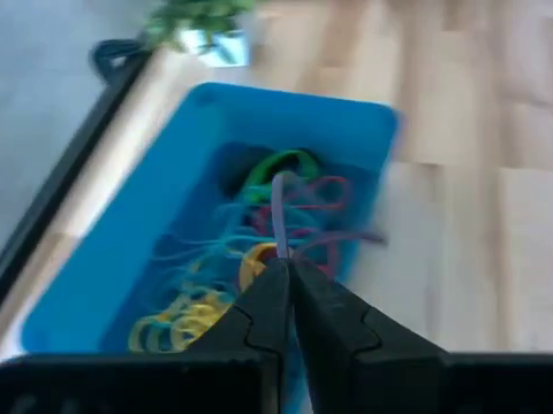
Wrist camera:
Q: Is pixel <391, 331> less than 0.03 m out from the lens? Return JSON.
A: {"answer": false}
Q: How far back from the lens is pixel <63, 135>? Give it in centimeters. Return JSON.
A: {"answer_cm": 187.9}
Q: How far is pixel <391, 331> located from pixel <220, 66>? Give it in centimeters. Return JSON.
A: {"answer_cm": 44.0}
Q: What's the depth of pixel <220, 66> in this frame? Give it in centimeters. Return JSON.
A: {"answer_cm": 45.0}
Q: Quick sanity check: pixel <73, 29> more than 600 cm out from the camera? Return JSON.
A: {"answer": false}
